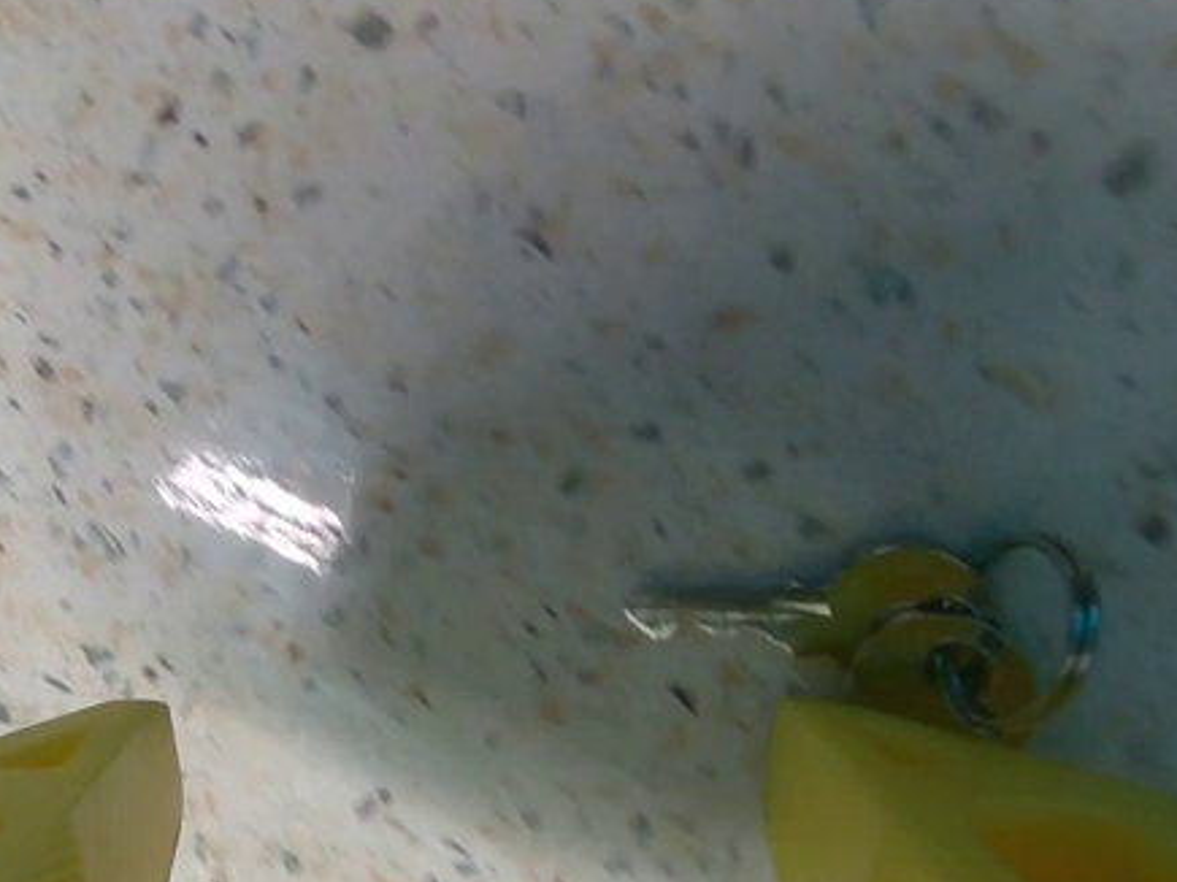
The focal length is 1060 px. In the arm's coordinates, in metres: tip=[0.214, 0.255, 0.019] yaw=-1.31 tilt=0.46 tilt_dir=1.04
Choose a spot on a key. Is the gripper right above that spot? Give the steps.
Key: at (845, 607)
Where the gripper would land: (506, 702)
Error right in the picture ≈ 0.031 m
Error up in the picture ≈ 0.014 m
Picture right, in the arm's axes = (cos(yaw), sin(yaw)) = (cos(-1.31), sin(-1.31)) = (0.258, -0.966)
Picture up, in the arm's axes = (-sin(yaw), cos(yaw)) = (0.966, 0.258)
Move = error right × picture right + error up × picture up = 0.031 × (0.258, -0.966) + 0.014 × (0.966, 0.258) = (0.022, -0.026) m
Target = tip + move = (0.214, 0.255) + (0.022, -0.026) = (0.236, 0.229) m
Length of the move = √(0.022² + (-0.026)²) = 0.034 m
Lined up (within 0.02 m)? 0.034 ≥ 0.02, so no
